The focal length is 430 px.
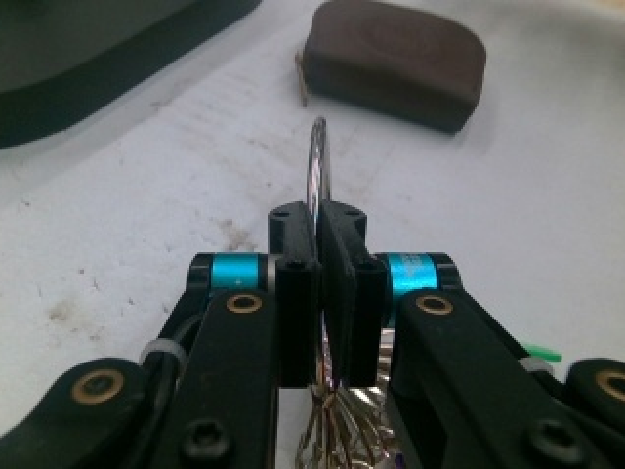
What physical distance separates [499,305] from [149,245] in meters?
0.155

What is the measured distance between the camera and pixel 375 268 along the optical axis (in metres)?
0.085

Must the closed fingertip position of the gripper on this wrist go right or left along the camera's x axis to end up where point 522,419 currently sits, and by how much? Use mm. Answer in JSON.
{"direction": "right", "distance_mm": 25}

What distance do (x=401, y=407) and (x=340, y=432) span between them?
0.210 feet

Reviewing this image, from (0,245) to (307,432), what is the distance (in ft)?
0.472

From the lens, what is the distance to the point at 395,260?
0.303ft

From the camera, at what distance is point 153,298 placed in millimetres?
165

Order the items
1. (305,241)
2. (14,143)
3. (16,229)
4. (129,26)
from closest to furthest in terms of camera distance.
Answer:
(305,241) → (16,229) → (14,143) → (129,26)

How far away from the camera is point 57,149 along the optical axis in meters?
0.199

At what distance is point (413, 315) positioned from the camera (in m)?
0.073

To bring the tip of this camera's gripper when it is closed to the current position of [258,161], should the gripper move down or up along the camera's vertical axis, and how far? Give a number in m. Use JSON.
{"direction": "up", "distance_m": 0.045}

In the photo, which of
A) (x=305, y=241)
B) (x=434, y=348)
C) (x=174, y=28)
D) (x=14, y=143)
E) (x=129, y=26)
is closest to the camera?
(x=434, y=348)

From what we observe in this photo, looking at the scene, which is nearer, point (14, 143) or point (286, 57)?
point (14, 143)

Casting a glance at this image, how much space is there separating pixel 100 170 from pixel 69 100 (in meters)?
0.040

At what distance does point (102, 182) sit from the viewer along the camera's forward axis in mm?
193

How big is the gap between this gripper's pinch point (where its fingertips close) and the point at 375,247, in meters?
0.090

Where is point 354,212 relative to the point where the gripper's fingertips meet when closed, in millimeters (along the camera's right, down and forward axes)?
(12, -14, 3)

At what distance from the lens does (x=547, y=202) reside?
23.8 centimetres

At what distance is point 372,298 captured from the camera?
8.4 cm

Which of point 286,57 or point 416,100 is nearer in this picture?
point 416,100

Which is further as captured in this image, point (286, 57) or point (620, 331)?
point (286, 57)

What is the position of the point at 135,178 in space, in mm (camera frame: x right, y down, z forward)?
(-85, -27, 197)

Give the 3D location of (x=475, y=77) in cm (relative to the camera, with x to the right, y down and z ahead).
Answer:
(9.2, -8.9, 24.8)

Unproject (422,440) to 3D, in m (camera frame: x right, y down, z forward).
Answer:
(0.018, 0.034, 0.072)

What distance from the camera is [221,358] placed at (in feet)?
0.197

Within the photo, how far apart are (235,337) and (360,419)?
87mm

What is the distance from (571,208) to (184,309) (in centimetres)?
22.9
